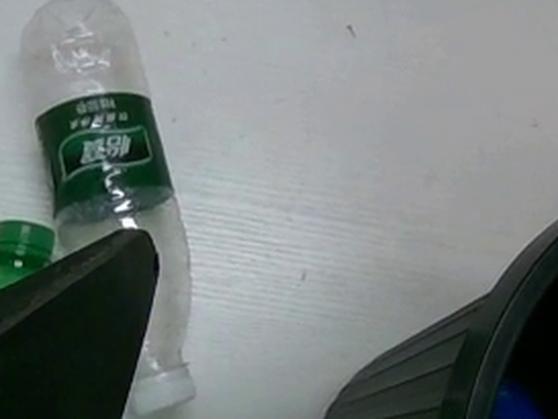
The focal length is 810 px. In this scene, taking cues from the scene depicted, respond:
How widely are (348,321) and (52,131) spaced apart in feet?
0.67

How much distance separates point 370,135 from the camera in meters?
0.54

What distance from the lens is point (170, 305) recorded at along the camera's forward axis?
17.06 inches

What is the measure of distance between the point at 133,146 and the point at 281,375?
0.16 m

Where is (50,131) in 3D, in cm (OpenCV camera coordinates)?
(-11.9, -4.2, 44.2)

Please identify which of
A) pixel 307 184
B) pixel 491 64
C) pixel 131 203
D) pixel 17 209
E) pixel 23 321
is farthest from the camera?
pixel 491 64

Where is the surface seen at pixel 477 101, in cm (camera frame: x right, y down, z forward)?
(14.2, -7.8, 56.0)

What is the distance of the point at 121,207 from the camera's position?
1.418 ft

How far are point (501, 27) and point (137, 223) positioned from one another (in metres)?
0.32

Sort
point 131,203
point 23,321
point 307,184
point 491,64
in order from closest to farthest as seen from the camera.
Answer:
point 23,321 → point 131,203 → point 307,184 → point 491,64

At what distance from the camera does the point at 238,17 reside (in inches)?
21.17

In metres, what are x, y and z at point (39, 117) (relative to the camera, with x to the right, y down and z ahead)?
(-0.126, -0.050, 0.448)

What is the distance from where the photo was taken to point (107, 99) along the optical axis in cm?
44.2

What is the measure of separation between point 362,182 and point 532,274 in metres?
0.29

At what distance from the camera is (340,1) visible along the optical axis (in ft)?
1.83

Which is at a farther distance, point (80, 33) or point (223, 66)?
point (223, 66)

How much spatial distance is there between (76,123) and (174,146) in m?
0.08

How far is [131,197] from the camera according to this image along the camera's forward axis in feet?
1.43

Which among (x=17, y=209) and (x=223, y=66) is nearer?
(x=17, y=209)

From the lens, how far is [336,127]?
0.53m

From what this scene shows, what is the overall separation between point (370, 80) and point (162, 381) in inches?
9.63

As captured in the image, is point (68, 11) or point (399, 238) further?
point (399, 238)

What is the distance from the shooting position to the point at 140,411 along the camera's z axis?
16.81 inches
